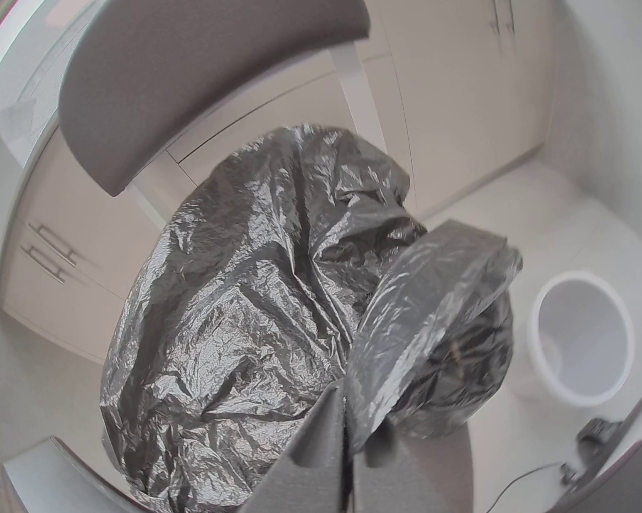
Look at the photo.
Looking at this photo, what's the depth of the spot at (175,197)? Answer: 37.3 cm
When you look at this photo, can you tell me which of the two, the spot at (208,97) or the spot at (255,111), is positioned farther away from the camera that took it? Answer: the spot at (255,111)
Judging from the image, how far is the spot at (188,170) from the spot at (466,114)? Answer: 66.8 cm
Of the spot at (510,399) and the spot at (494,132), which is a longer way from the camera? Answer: the spot at (494,132)
